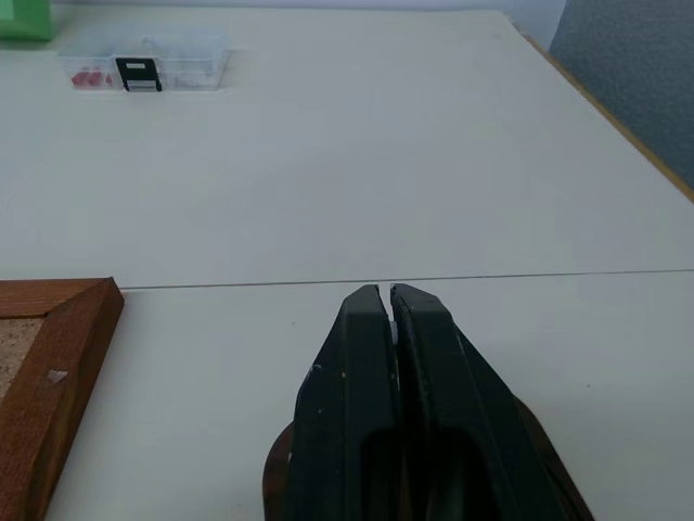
Operator: what depth is the spot at pixel (179, 357) at
In cm, please. No need to be exact. Number only.
Robot: 16
Operator: Distance from the spot at pixel (345, 266) to the spot at pixel (179, 357)? In cm, please. No need to be exact. Number only.
Robot: 8
Operator: the depth at the spot at pixel (17, 392)? In cm, please. No need to be exact. Number only.
Robot: 14
Operator: Answer this for the image: the spot at pixel (116, 287) closer to the camera than the spot at pixel (145, 409)?
Robot: No
Operator: If I drew a straight line from the spot at pixel (145, 409) to the spot at pixel (402, 210), how long would it be? In cm, please. No need to be exact. Number only.
Robot: 16
